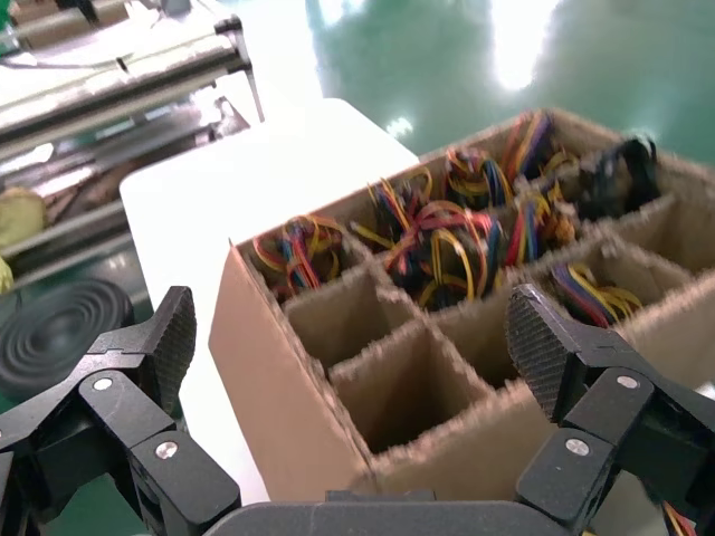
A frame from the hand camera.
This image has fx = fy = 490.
Q: distance between the point at (640, 228) and the point at (273, 289)?
[a] 19.1 centimetres [b] 60.7 centimetres [c] 10.8 centimetres [d] 34.1 centimetres
d
How far away from the viewer does the point at (273, 289) sit?
[a] 80.6 centimetres [b] 44.1 centimetres [c] 147.3 centimetres
b
If I drew a straight line from the point at (571, 133) to the point at (197, 295), how long would it be?
[a] 58.7 centimetres [b] 97.9 centimetres
a
Depth to the point at (589, 113), please.
[a] 227.4 centimetres [b] 383.0 centimetres
a
Give the depth of the point at (37, 270) relative to the camera.
[a] 139.0 centimetres [b] 225.6 centimetres
a
what's the real distance the point at (37, 270) to the point at (589, 113)
[a] 390.3 centimetres [b] 1126.3 centimetres [c] 229.8 centimetres [d] 663.0 centimetres
c
How far back is the point at (197, 295) relative to the point at (640, 228), as seen by the camera?
[a] 32.7 centimetres [b] 5.9 centimetres [c] 10.4 centimetres [d] 18.4 centimetres
a
